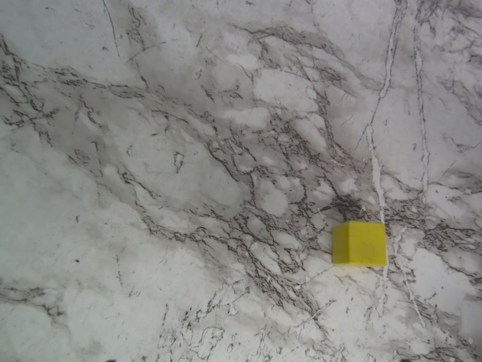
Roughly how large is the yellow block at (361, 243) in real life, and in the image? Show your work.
Actual span ≈ 3.9 cm
Edge pixels: (332, 243), (385, 244)
Span in pixels = sqrt((385 - 332)^2 + (244 - 243)^2) = 53 px
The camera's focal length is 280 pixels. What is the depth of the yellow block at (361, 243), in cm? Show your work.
Distance from the camera = focal length * actual span / span in pixels = 280 * 3.9 / 53 = 20.6 cm
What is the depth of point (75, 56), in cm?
22.5
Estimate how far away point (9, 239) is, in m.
0.197
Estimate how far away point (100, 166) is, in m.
0.214
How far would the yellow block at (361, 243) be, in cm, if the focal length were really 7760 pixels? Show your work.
Distance from the camera = focal length * actual span / span in pixels = 7760 * 3.9 / 53 = 571.0 cm
